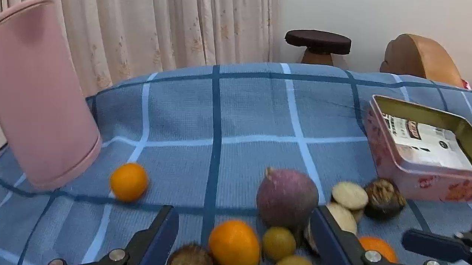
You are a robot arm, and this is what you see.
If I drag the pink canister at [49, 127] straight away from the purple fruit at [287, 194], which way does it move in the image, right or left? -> left
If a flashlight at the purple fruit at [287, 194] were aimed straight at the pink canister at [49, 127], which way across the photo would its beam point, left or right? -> left
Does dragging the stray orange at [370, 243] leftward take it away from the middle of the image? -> no
